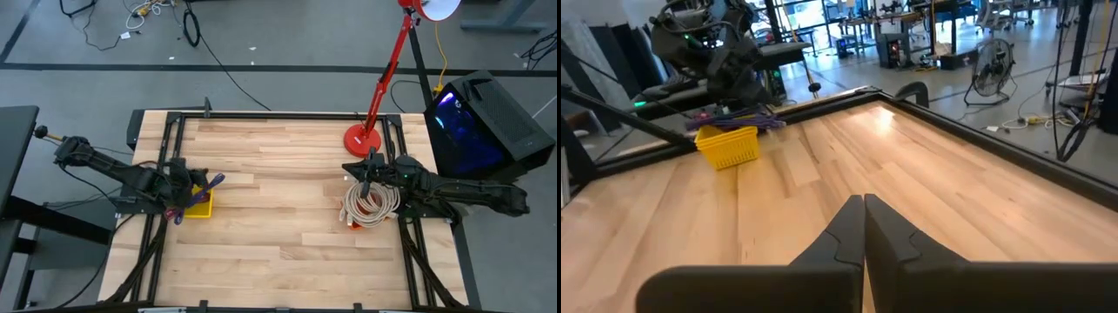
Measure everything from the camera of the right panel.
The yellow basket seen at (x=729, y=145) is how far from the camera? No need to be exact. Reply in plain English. 21 in, roughly.
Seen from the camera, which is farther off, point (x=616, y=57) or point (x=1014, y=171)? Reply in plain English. I'd go with point (x=616, y=57).
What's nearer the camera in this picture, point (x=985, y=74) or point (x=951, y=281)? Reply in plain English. Point (x=951, y=281) is nearer.
